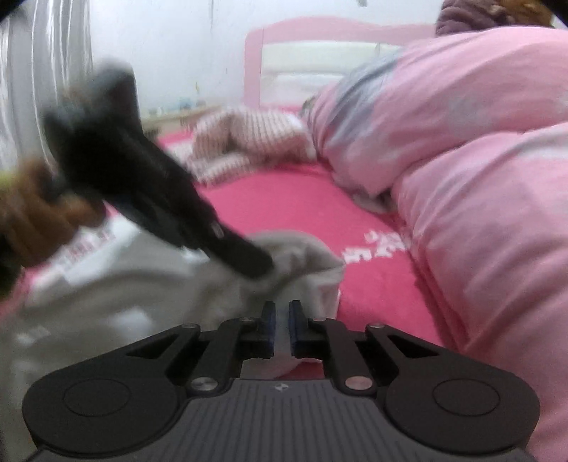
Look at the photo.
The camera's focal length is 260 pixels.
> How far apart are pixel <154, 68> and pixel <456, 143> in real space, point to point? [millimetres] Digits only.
1838
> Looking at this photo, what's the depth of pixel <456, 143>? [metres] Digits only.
0.188
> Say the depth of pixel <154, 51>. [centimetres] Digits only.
123.8
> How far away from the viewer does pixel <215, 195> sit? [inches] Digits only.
16.8
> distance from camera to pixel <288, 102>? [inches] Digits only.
50.2
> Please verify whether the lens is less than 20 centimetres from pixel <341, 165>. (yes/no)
no
